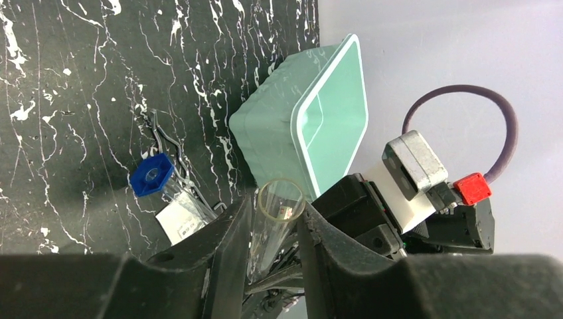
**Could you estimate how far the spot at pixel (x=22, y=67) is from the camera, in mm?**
approx. 244 mm

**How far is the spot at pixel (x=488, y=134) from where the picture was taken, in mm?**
approx. 648 mm

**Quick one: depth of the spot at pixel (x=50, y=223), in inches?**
approx. 10.7 in

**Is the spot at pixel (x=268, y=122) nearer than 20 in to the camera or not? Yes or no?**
yes

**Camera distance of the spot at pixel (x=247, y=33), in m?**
approx. 0.490 m

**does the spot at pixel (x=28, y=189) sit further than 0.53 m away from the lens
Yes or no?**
no

